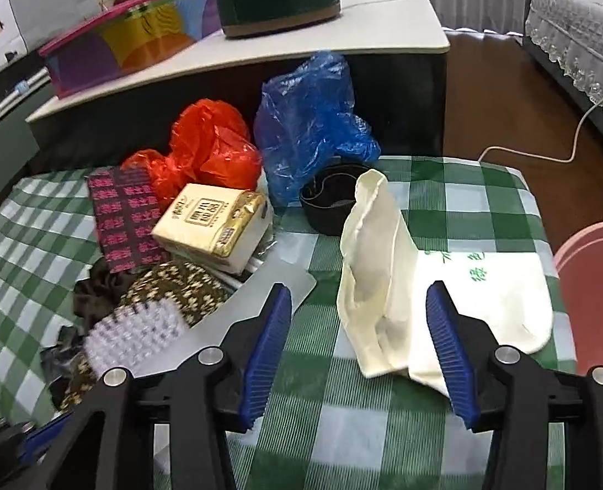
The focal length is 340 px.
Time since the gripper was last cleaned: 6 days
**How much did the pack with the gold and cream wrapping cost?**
The photo can't tell us that.

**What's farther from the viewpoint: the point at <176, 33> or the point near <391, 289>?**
The point at <176, 33>

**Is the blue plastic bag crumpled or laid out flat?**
It is crumpled.

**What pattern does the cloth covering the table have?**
It has a green and white checked pattern.

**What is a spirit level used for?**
It is used to check whether a surface is level or upright.

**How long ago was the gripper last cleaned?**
6 days ago.

